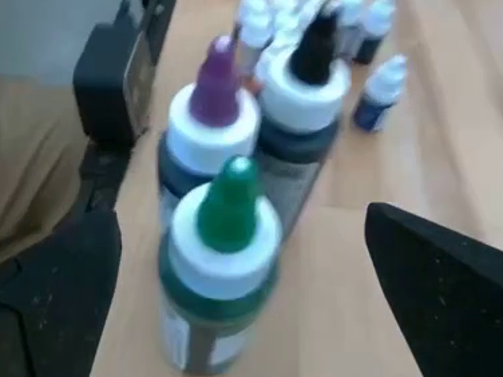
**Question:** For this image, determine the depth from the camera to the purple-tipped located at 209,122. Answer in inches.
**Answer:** 4.8 inches

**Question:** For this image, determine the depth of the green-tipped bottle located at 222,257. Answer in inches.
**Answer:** 4.0 inches

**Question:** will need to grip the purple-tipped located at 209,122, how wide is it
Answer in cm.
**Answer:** 1.1 centimeters

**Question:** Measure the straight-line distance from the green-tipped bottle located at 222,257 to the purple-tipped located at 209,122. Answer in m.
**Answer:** 0.039 meters

